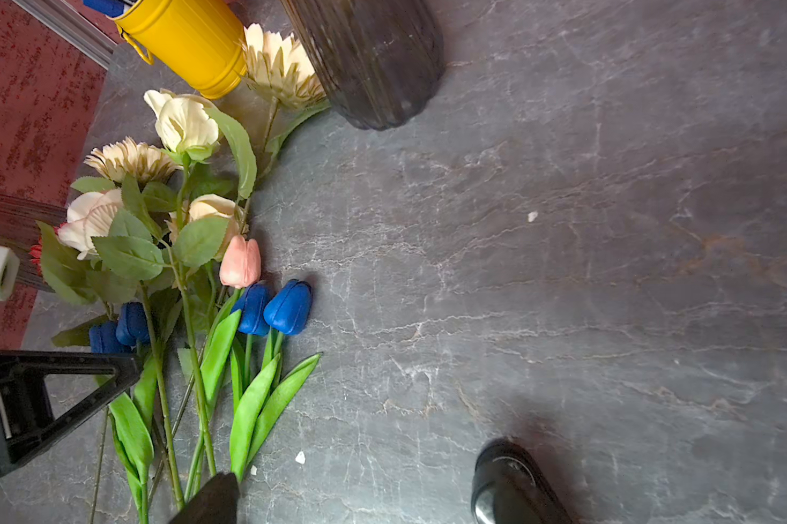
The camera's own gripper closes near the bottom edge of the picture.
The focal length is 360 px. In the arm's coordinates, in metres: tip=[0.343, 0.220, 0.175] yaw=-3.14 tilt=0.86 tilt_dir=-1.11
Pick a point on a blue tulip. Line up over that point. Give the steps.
Blue tulip: pixel (287, 313)
Where the gripper would land: (476, 443)
Error right in the picture ≈ -0.135 m
Error up in the picture ≈ 0.086 m
Picture right, in the arm's axes = (cos(yaw), sin(yaw)) = (cos(-3.14), sin(-3.14)) = (-1.000, -0.002)
Picture up, in the arm's axes = (-sin(yaw), cos(yaw)) = (0.002, -1.000)
Move = error right × picture right + error up × picture up = -0.135 × (-1.000, -0.002) + 0.086 × (0.002, -1.000) = (0.135, -0.086) m
Target = tip + move = (0.343, 0.220) + (0.135, -0.086) = (0.478, 0.134) m
Length of the move = √(0.135² + (-0.086)²) = 0.160 m
Already lined up (within 0.02 m)? 0.160 ≥ 0.02, so no
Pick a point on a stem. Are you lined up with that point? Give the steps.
Stem: pixel (143, 293)
Where the gripper would land: (476, 443)
Error right in the picture ≈ -0.313 m
Error up in the picture ≈ 0.121 m
Picture right, in the arm's axes = (cos(yaw), sin(yaw)) = (cos(-3.14), sin(-3.14)) = (-1.000, -0.002)
Picture up, in the arm's axes = (-sin(yaw), cos(yaw)) = (0.002, -1.000)
Move = error right × picture right + error up × picture up = -0.313 × (-1.000, -0.002) + 0.121 × (0.002, -1.000) = (0.313, -0.120) m
Target = tip + move = (0.343, 0.220) + (0.313, -0.120) = (0.656, 0.100) m
Length of the move = √(0.313² + (-0.120)²) = 0.335 m
Lined up (within 0.02 m)? 0.335 ≥ 0.02, so no
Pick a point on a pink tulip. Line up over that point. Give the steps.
Pink tulip: pixel (240, 264)
Where the gripper would land: (476, 443)
Error right in the picture ≈ -0.189 m
Error up in the picture ≈ 0.133 m
Picture right, in the arm's axes = (cos(yaw), sin(yaw)) = (cos(-3.14), sin(-3.14)) = (-1.000, -0.002)
Picture up, in the arm's axes = (-sin(yaw), cos(yaw)) = (0.002, -1.000)
Move = error right × picture right + error up × picture up = -0.189 × (-1.000, -0.002) + 0.133 × (0.002, -1.000) = (0.189, -0.133) m
Target = tip + move = (0.343, 0.220) + (0.189, -0.133) = (0.532, 0.087) m
Length of the move = √(0.189² + (-0.133)²) = 0.231 m
Already lined up (within 0.02 m)? 0.231 ≥ 0.02, so no
